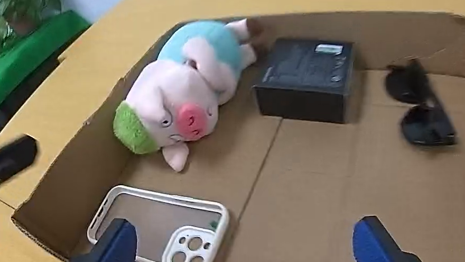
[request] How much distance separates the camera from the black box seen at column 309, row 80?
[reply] Around 33.3 centimeters
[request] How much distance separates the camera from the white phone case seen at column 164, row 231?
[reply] Around 29.8 centimeters
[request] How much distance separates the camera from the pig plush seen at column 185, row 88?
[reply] Around 31.7 centimeters
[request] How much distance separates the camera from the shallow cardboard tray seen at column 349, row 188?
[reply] Around 28.1 centimeters
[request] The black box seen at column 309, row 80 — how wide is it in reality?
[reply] Around 9.9 centimeters
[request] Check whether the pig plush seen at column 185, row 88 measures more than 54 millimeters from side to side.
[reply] Yep
